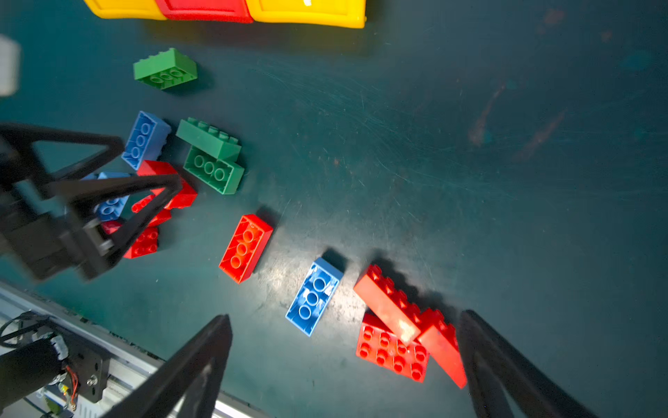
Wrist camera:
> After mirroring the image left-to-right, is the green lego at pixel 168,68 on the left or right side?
right
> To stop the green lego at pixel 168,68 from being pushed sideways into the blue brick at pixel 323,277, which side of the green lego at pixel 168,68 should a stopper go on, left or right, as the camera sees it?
right
